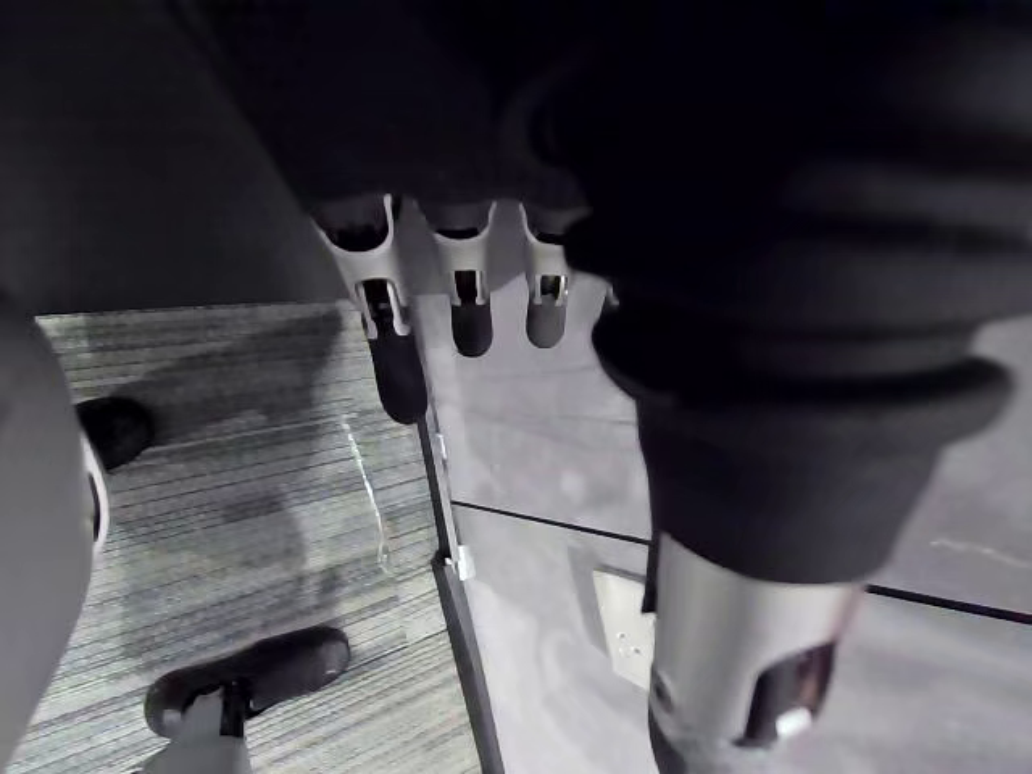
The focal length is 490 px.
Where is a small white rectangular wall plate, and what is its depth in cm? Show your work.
Position in the image: (629, 628)
Opposite edges: (619, 575), (642, 687)
Apparent size = √((642 - 619)² + (687 - 575)²) = 114 px
True size ≈ 9.7 cm
Distance = focal length × true size / apparent size = 490 × 9.7 / 114 = 41.7 cm
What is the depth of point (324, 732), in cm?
65.7
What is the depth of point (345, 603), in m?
0.661
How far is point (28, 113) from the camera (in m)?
0.143
